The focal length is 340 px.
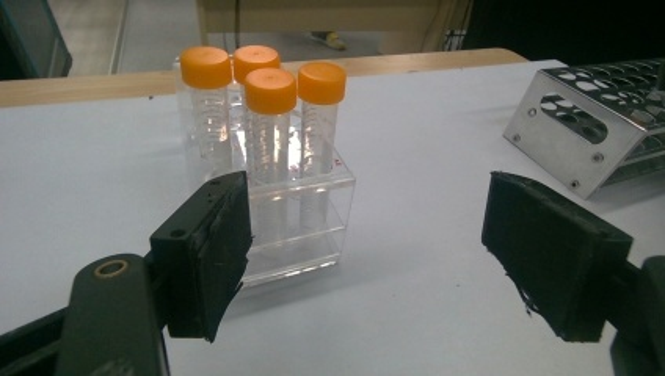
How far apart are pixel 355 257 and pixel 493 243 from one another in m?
0.13

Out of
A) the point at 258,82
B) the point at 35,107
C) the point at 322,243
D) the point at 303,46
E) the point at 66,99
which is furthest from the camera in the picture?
the point at 303,46

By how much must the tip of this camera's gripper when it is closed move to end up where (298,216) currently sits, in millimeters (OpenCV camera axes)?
(-28, 14, 74)

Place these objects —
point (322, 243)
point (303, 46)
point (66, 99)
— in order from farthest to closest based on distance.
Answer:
point (303, 46) → point (66, 99) → point (322, 243)

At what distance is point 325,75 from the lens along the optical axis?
5.62 inches

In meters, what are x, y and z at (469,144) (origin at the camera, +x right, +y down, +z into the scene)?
(0.137, -0.043, 0.339)

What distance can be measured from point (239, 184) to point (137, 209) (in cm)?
18.2

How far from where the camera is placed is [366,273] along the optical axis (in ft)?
0.71

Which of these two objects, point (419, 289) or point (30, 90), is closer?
point (419, 289)

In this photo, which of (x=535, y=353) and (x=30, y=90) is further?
(x=30, y=90)

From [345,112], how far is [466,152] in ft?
0.42

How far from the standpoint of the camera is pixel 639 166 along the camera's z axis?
0.29 metres

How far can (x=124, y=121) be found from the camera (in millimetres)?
307

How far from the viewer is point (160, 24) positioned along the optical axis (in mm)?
2298

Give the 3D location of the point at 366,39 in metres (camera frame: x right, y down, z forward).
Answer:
(0.247, -1.078, 2.470)

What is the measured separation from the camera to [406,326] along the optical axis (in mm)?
193

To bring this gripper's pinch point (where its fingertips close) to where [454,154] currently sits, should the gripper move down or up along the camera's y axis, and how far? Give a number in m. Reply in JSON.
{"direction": "up", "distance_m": 0.034}

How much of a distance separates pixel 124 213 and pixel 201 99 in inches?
5.12

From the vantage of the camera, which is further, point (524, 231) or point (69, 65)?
point (69, 65)

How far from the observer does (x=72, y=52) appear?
1.84 meters

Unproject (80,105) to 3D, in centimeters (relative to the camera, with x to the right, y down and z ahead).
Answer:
(-23.6, -7.7, 31.6)

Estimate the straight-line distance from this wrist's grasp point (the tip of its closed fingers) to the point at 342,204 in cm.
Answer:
7.3

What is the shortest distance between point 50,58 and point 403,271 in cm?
176.7

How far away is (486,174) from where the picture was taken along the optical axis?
12.06 inches

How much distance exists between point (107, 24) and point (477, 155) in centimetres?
266.9

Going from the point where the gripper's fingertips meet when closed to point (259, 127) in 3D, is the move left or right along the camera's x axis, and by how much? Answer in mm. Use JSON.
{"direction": "left", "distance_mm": 41}

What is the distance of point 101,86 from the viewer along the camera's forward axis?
0.38 m
